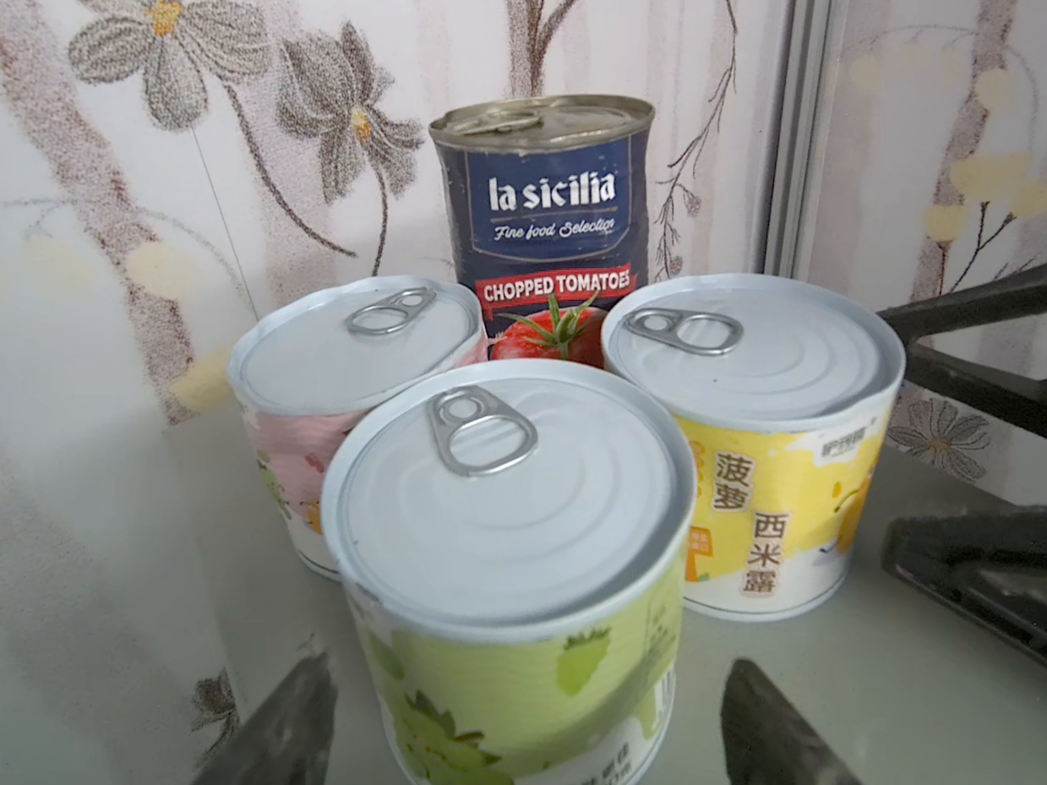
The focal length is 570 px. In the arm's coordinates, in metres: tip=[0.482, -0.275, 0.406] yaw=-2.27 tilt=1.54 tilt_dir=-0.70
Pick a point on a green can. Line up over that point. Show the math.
Green can: at (504, 555)
Where the gripper would land: (521, 680)
Offset right in the picture ≈ -0.002 m
Offset up in the picture ≈ 0.013 m
Picture right, in the arm's axes = (cos(yaw), sin(yaw)) = (cos(-2.27), sin(-2.27)) = (-0.644, -0.765)
Picture up, in the arm's axes = (-sin(yaw), cos(yaw)) = (0.765, -0.644)
Move = offset right · picture right + offset up · picture up = -0.002 · (-0.644, -0.765) + 0.013 · (0.765, -0.644) = (0.011, -0.007) m
Goal = tip + move = (0.482, -0.275) + (0.011, -0.007) = (0.493, -0.282) m
Distance to move = √(0.011² + (-0.007)²) = 0.013 m
Lined up before the move (within 0.02 m)? 0.013 < 0.02, so yes
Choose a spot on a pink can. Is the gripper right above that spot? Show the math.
Pink can: at (346, 354)
Where the gripper would land: (521, 680)
Offset right in the picture ≈ -0.049 m
Offset up in the picture ≈ 0.084 m
Picture right, in the arm's axes = (cos(yaw), sin(yaw)) = (cos(-2.27), sin(-2.27)) = (-0.644, -0.765)
Picture up, in the arm's axes = (-sin(yaw), cos(yaw)) = (0.765, -0.644)
Move = offset right · picture right + offset up · picture up = -0.049 · (-0.644, -0.765) + 0.084 · (0.765, -0.644) = (0.096, -0.017) m
Goal = tip + move = (0.482, -0.275) + (0.096, -0.017) = (0.578, -0.292) m
Distance to move = √(0.096² + (-0.017)²) = 0.097 m
Lined up (within 0.02 m)? 0.097 ≥ 0.02, so no
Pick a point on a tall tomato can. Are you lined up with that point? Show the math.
Tall tomato can: at (544, 204)
Where the gripper would land: (521, 680)
Offset right in the picture ≈ 0.012 m
Offset up in the picture ≈ 0.104 m
Picture right, in the arm's axes = (cos(yaw), sin(yaw)) = (cos(-2.27), sin(-2.27)) = (-0.644, -0.765)
Picture up, in the arm's axes = (-sin(yaw), cos(yaw)) = (0.765, -0.644)
Move = offset right · picture right + offset up · picture up = 0.012 · (-0.644, -0.765) + 0.104 · (0.765, -0.644) = (0.072, -0.076) m
Goal = tip + move = (0.482, -0.275) + (0.072, -0.076) = (0.554, -0.351) m
Distance to move = √(0.072² + (-0.076)²) = 0.105 m
Lined up (within 0.02 m)? 0.105 ≥ 0.02, so no
